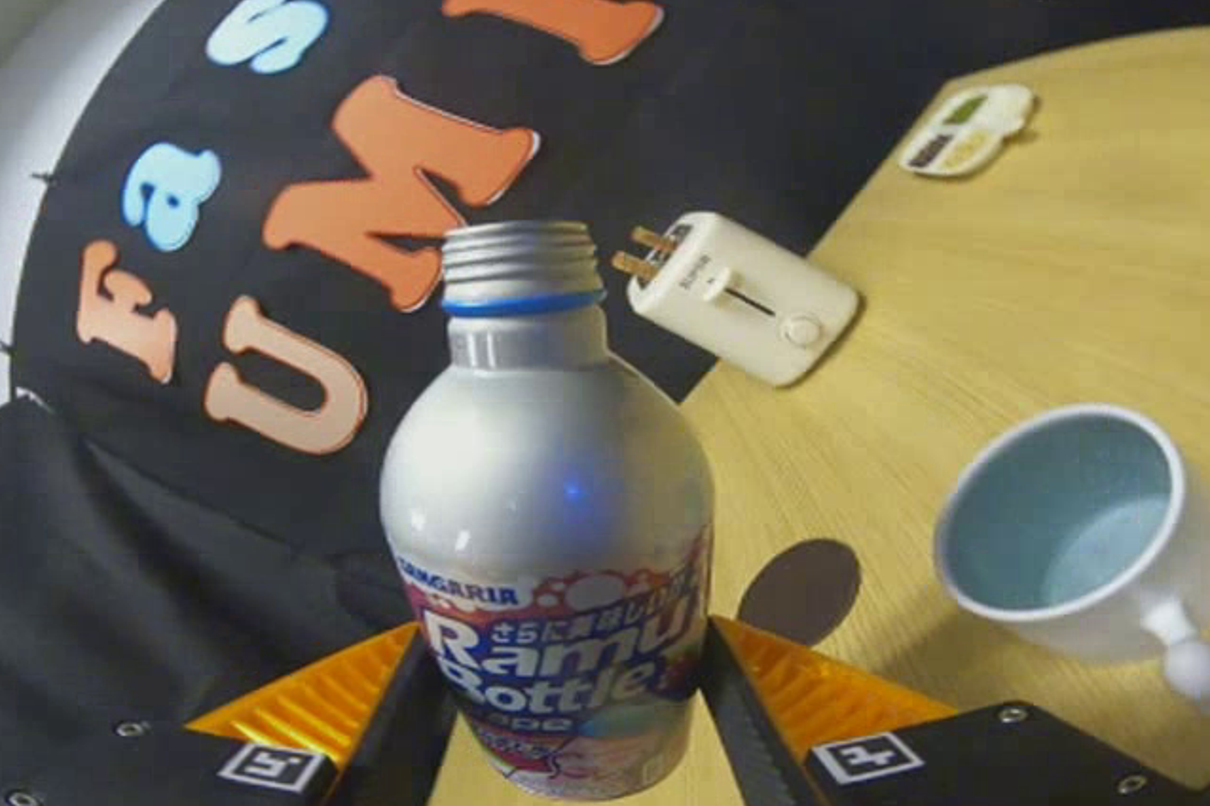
the silver bottle aperture needed = 6.1 cm
the silver bottle observed depth = 9.9 cm
the cream toaster-like box-the small dark round coaster closer to camera = the small dark round coaster
estimated 3D distance, the silver bottle at (550, 520) to the cream toaster-like box at (742, 296) = 44.8 cm
